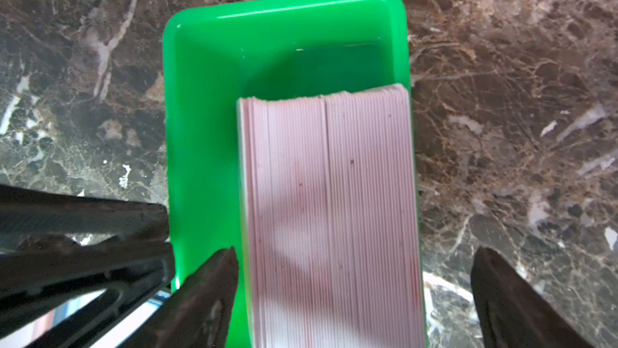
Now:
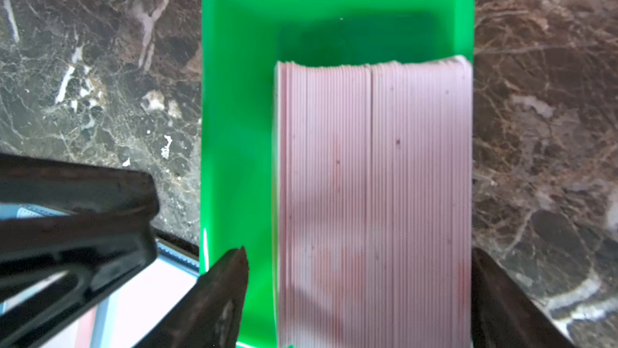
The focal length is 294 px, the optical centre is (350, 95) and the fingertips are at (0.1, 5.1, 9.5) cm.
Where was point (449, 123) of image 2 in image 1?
[393, 142]
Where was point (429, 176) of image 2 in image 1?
[380, 189]
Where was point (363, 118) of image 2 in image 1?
[320, 144]
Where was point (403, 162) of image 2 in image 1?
[357, 180]
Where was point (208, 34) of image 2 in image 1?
[170, 71]
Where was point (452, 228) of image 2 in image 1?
[403, 233]
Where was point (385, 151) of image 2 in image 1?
[342, 171]
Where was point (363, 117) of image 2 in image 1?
[320, 142]
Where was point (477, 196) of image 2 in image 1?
[424, 205]
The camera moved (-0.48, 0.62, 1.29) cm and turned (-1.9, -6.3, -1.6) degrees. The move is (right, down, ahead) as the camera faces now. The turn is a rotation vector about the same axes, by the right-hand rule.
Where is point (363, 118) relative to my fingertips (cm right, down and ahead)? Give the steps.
Same point in image 1: (320, 144)
Lens distortion: small, but non-square pixels can throw off triangulation
Depth ≈ 8.3 cm
Right of the camera = (x - centre x) · depth / focal length = (363 - 350) · 8.3 / 294 = 0.4 cm
Down from the camera = (y - centre y) · depth / focal length = (118 - 95) · 8.3 / 294 = 0.6 cm
From the fingertips = (right, down, depth) - fingertips = (0.4, 0.6, 8.3) - (0.1, 5.1, 9.5) = (0.3, -4.5, -1.2) cm
Between the fingers? no
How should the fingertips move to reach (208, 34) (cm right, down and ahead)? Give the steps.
Same point in image 1: (170, 71)
Lens distortion: small, but non-square pixels can throw off triangulation
Depth ≈ 10.8 cm
Right of the camera = (x - centre x) · depth / focal length = (208 - 350) · 10.8 / 294 = -5.2 cm
Down from the camera = (y - centre y) · depth / focal length = (34 - 95) · 10.8 / 294 = -2.2 cm
From the fingertips = (right, down, depth) - fingertips = (-5.2, -2.2, 10.8) - (0.1, 5.1, 9.5) = (-5.3, -7.3, 1.3) cm
Between the fingers? no
